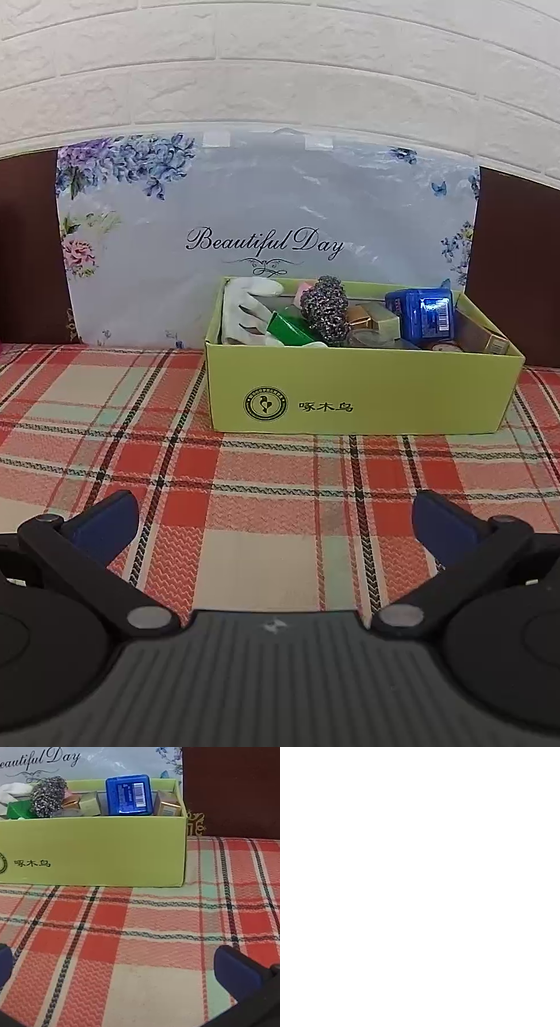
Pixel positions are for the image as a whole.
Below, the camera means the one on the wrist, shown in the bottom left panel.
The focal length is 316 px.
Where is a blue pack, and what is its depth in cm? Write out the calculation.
Pixel: (128, 795)
Endpoints: (106, 798), (152, 794)
Size in pixels = √((152 − 106)² + (798 − 794)²) = 46 px
Actual size ≈ 5.9 cm
Distance = focal length × actual size ÷ size in pixels = 316 × 5.9 ÷ 46 = 40.5 cm
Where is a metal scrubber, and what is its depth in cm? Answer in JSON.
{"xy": [48, 802], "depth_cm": 38.3}
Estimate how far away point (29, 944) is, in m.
0.293
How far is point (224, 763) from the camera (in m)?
0.432
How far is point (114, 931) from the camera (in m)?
0.306
